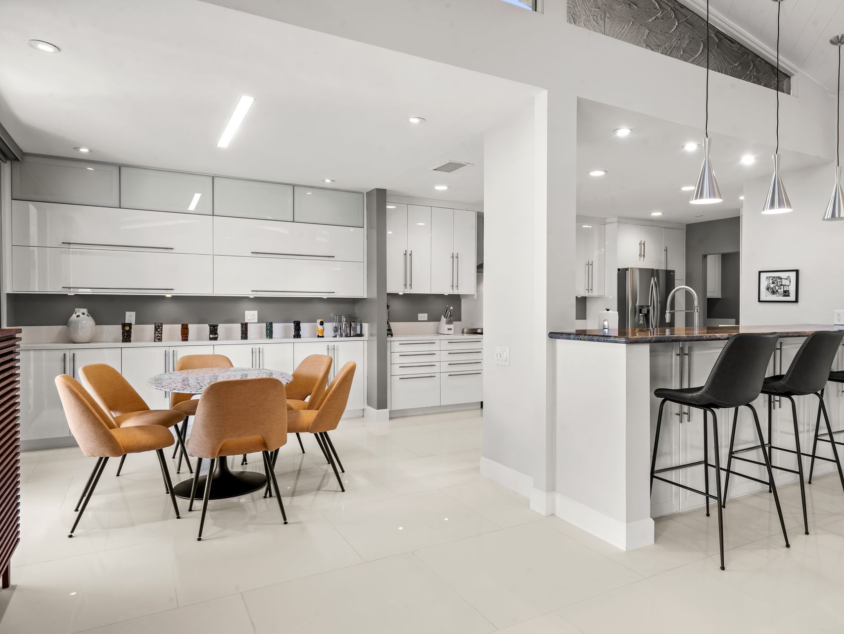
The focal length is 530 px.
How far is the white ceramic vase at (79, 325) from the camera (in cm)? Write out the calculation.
Edges: (81, 308), (81, 343)
Real span ≈ 31.4 cm
Span in pixels = 343 - 308 = 35 px
Distance from the camera = focal length × real span / span in pixels = 530 × 31.4 / 35 = 475.5 cm
